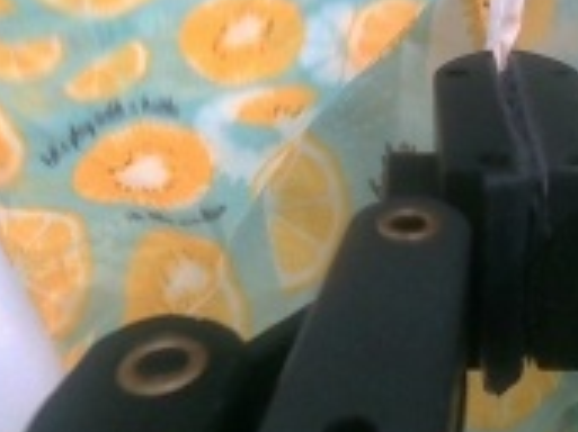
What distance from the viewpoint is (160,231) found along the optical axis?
0.246 meters

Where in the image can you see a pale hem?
(512, 11)

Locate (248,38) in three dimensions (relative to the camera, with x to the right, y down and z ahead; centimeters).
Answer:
(-1.5, -6.9, 29.4)

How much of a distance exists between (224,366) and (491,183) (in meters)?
0.038

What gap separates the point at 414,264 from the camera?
0.075 m

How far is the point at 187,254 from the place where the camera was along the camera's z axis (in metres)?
0.242

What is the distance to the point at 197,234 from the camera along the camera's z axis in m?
0.249

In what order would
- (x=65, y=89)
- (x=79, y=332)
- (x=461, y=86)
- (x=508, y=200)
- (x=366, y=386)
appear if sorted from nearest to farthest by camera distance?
(x=366, y=386), (x=508, y=200), (x=461, y=86), (x=79, y=332), (x=65, y=89)

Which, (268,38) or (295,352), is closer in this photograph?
(295,352)

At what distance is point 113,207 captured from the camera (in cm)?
24.7

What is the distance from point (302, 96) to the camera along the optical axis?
0.278 meters

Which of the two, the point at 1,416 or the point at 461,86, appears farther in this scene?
the point at 1,416

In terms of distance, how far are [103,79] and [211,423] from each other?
0.238 m

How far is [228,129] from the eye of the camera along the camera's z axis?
273 millimetres

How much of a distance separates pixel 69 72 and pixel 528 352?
0.760 ft

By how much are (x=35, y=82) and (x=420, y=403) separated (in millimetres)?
249

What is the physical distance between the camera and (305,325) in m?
0.068

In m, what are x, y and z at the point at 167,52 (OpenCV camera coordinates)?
(-0.044, -0.062, 0.291)
